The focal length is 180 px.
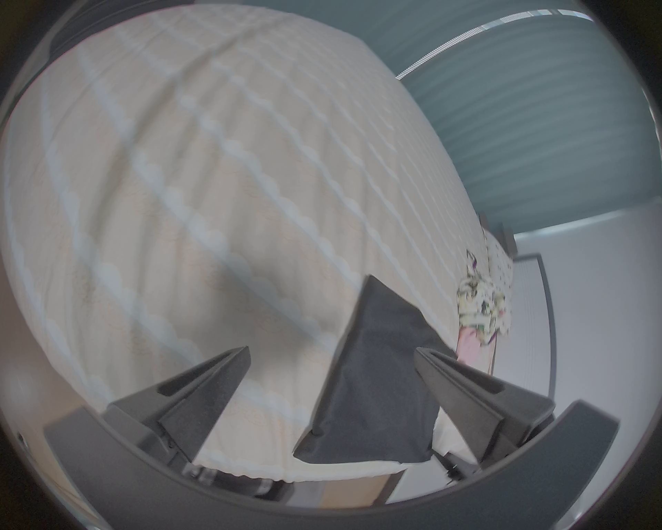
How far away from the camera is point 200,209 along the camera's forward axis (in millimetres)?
121

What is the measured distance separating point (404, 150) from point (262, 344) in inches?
19.29

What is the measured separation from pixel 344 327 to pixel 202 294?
5.59 inches

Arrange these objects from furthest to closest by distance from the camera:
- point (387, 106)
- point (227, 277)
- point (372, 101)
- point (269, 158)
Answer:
point (387, 106), point (372, 101), point (269, 158), point (227, 277)

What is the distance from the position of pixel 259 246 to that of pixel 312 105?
23.5 cm

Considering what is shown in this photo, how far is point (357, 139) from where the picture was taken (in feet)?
0.861

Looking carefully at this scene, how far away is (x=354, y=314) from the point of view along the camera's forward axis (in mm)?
203

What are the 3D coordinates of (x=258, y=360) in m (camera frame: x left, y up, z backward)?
(0.058, -0.078, -0.130)

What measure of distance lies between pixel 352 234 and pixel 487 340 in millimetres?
555

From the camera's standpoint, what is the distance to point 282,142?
175 mm

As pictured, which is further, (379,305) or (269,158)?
(379,305)

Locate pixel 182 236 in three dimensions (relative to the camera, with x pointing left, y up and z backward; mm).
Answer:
(111, 22, -111)

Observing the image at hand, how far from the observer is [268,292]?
0.481 ft

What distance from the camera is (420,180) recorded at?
401mm

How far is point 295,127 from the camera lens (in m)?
0.189

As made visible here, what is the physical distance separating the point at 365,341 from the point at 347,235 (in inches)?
4.89

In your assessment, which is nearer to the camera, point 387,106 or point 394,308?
point 394,308

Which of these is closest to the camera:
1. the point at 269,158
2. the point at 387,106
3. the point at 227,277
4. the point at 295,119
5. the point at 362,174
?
the point at 227,277

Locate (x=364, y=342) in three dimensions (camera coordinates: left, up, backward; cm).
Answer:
(-3.9, -8.6, -18.7)

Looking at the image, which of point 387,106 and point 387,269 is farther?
point 387,106

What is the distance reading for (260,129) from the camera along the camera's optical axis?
0.526ft

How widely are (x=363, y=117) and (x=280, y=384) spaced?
0.443m

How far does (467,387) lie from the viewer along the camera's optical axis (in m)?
0.046
